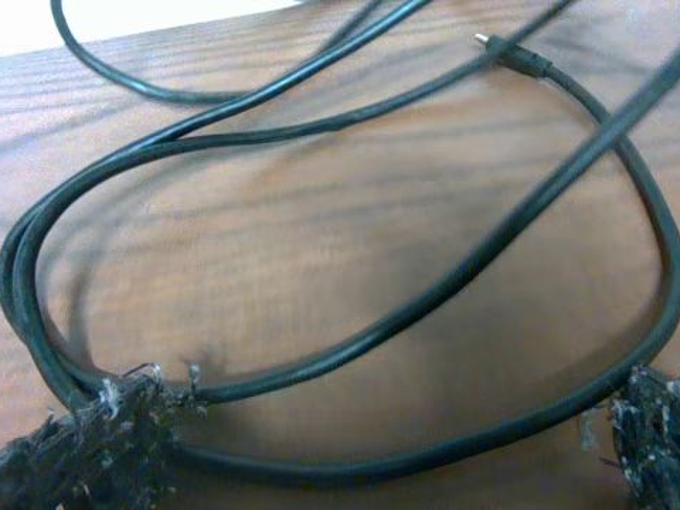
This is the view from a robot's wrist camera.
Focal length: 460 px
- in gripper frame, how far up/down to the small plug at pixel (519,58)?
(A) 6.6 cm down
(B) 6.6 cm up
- (B) 6.6 cm up
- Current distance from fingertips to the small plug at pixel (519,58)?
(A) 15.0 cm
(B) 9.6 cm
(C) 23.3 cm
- (A) 15.0 cm
